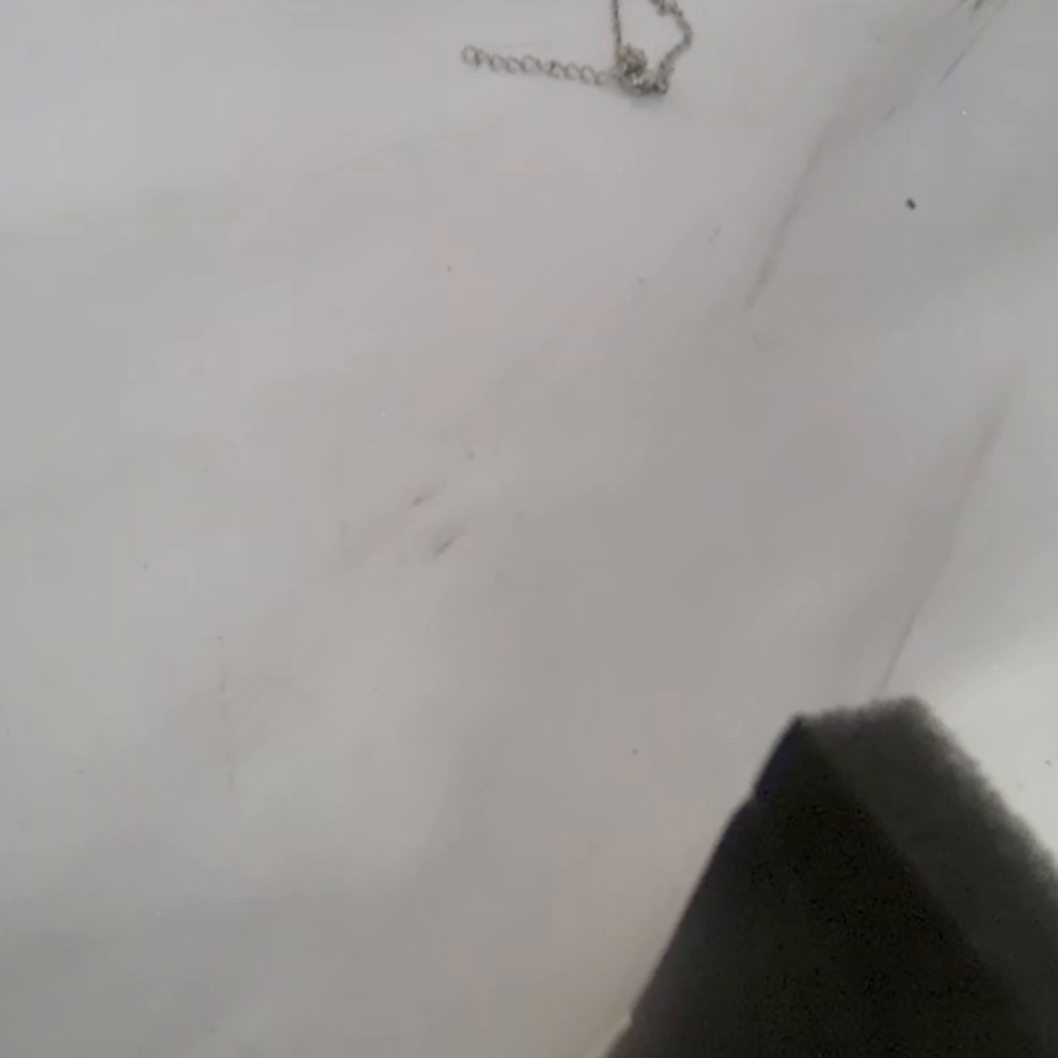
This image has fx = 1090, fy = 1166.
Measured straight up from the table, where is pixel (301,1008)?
0 mm
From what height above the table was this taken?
144 mm
